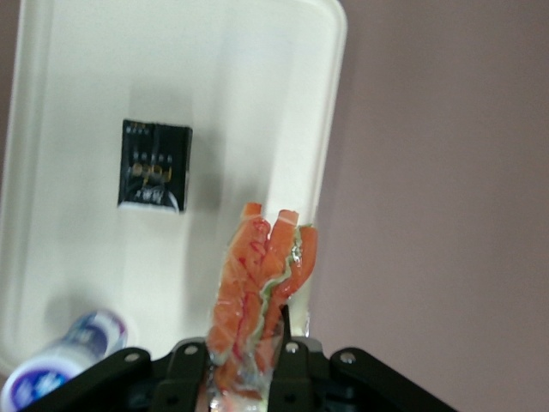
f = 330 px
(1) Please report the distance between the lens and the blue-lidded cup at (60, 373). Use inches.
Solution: 9 in.
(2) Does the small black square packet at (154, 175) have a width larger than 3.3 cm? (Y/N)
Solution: Y.
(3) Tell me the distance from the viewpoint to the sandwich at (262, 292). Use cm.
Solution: 14 cm.
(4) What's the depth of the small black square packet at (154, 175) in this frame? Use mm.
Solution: 270 mm.
